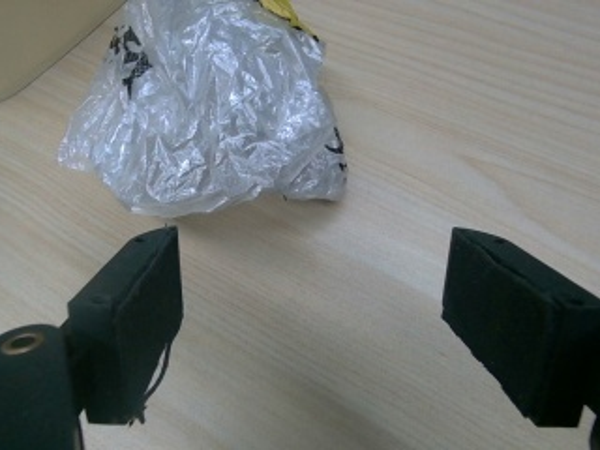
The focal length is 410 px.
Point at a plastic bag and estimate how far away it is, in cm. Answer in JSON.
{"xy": [201, 128], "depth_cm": 12.3}
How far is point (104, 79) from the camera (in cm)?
14.8
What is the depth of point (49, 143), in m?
0.199
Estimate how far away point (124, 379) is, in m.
0.067
